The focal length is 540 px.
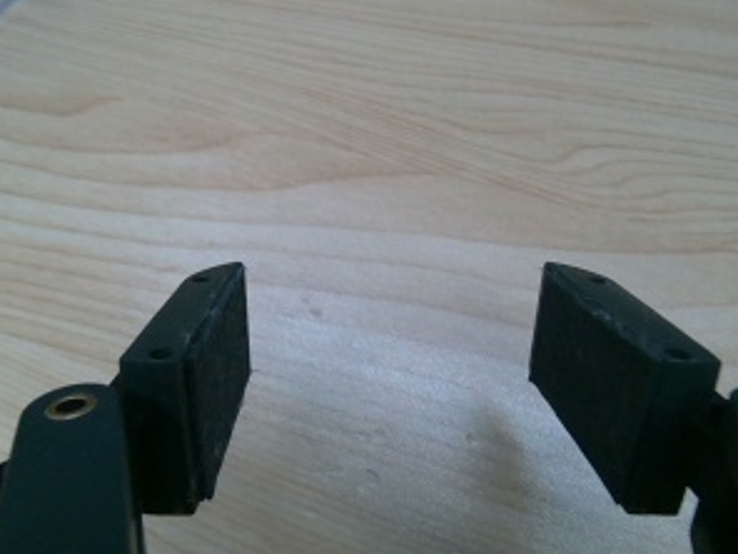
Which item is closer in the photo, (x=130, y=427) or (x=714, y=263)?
(x=130, y=427)

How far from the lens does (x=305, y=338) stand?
134 millimetres

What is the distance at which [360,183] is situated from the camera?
0.526ft

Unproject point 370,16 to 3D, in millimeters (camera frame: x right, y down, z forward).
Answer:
(0, -98, 205)

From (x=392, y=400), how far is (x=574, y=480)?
0.042m

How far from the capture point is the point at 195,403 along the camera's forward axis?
0.070 metres

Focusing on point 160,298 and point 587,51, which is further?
point 587,51

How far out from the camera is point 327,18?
8.08 inches

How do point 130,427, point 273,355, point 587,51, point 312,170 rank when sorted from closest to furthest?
1. point 130,427
2. point 273,355
3. point 312,170
4. point 587,51

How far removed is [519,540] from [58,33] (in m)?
0.228

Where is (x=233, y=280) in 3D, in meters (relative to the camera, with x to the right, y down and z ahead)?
(-0.024, 0.001, 0.094)

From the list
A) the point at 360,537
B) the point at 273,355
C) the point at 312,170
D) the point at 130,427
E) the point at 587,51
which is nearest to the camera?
the point at 130,427

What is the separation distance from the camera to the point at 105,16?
208mm

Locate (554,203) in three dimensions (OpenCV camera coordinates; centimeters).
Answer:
(5.3, -2.1, 15.6)

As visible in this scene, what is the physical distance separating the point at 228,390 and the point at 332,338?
0.050 metres

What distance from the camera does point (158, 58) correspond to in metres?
0.193

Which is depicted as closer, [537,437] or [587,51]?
[537,437]

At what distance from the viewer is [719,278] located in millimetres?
143

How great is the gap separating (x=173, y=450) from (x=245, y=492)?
51mm

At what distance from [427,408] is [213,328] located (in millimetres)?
63

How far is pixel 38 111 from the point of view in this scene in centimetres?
17.8

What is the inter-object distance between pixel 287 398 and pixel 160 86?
0.123 meters

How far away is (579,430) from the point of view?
8.8 cm
